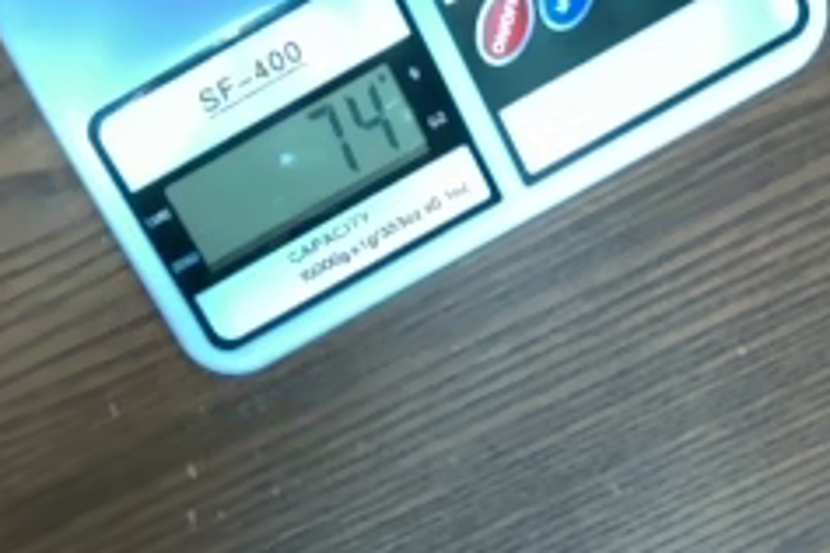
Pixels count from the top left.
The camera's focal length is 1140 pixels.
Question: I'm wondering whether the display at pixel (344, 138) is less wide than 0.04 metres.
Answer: Yes.

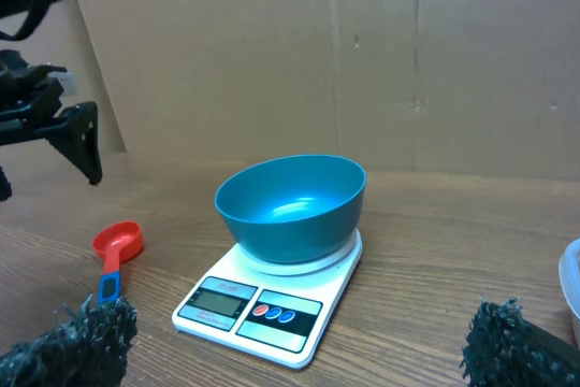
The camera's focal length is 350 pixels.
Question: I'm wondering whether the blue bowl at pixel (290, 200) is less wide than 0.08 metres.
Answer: No.

